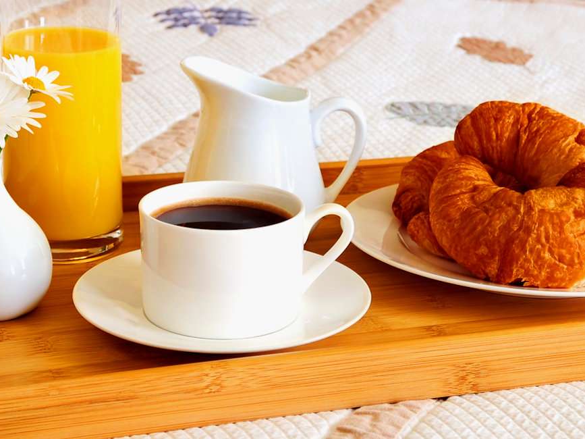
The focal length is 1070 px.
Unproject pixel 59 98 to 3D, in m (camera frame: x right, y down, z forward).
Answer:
(-0.14, -0.07, 0.64)

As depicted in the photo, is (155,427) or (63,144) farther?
(63,144)

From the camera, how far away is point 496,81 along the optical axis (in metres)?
1.27

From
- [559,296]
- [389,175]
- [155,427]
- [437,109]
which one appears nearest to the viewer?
[155,427]

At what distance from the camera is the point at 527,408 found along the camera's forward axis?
57 cm

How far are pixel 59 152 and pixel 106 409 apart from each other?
0.75 ft

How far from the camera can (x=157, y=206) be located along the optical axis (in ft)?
1.92

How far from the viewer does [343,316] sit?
0.59 meters

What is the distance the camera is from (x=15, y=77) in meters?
0.57

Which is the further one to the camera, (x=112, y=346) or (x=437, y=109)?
(x=437, y=109)

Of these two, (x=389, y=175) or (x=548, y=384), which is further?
(x=389, y=175)

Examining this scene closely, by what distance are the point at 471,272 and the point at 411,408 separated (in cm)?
12

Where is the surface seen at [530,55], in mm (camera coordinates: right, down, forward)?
(303, -209, 1373)

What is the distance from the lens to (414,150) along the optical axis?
1.04 metres

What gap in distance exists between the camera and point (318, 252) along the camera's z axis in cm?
73

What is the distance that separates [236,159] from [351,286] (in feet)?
0.41

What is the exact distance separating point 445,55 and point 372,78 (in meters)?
0.12

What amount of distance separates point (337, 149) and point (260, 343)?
1.66 feet

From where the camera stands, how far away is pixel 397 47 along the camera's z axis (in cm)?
137

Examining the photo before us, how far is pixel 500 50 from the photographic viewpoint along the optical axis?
1.38 meters

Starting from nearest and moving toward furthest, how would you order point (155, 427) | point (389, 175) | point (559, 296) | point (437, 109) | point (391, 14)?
point (155, 427) → point (559, 296) → point (389, 175) → point (437, 109) → point (391, 14)

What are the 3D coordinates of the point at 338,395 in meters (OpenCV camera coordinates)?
(0.02, 0.09, 0.56)

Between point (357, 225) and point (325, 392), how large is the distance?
8.0 inches
